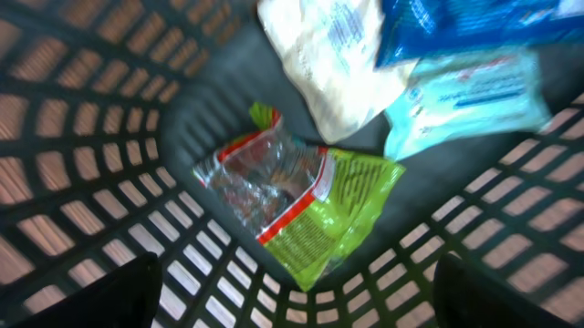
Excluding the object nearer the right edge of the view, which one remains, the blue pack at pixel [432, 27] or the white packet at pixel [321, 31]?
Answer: The white packet.
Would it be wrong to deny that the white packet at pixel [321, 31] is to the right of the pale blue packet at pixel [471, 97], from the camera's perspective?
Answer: No.
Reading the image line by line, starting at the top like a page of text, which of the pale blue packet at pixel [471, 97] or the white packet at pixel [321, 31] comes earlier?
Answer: The white packet.
